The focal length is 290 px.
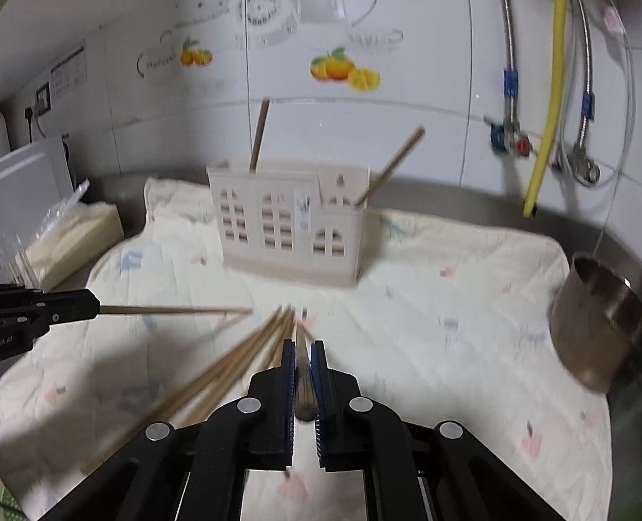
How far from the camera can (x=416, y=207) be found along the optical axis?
1.357ft

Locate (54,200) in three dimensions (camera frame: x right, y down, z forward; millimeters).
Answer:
(-551, -137, 413)

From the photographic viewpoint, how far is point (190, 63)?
1.226ft

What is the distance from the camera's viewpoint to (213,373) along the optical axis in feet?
0.812

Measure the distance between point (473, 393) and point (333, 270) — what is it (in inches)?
8.42

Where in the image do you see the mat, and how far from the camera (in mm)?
(443, 333), 302 mm

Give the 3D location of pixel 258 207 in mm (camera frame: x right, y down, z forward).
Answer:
(-73, -62, 333)

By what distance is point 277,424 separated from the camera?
0.068 meters

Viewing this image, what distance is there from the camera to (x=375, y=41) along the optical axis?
0.321 meters

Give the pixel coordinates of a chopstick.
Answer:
(302, 380)

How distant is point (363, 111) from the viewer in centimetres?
38.1

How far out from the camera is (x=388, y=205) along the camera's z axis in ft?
1.383

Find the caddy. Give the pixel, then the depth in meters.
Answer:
(286, 223), 0.335 meters

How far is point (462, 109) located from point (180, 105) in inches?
17.82

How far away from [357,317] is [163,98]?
48.9 centimetres

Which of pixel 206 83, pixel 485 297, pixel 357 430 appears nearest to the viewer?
pixel 357 430

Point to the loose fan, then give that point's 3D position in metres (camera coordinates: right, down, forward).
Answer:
(224, 371), at (-0.090, 0.104, 0.250)

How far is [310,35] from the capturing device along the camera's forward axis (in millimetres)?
331

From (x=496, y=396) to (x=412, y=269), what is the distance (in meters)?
0.218

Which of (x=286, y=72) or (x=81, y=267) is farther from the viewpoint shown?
(x=81, y=267)

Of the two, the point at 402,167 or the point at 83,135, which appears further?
the point at 83,135
